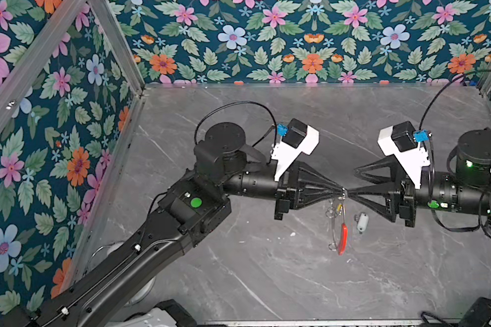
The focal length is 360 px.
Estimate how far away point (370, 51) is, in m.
1.171
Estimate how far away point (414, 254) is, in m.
0.880
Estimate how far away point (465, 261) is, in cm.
86.3
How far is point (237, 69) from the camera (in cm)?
121.5
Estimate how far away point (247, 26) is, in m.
1.093
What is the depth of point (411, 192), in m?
0.502
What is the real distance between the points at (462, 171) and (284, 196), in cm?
24.4
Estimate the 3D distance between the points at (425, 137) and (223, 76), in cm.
87.9
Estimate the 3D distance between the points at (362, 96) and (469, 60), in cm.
36.5
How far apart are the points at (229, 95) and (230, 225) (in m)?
0.458
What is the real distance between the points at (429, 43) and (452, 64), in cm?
13.2
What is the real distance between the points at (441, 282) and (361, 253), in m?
0.189
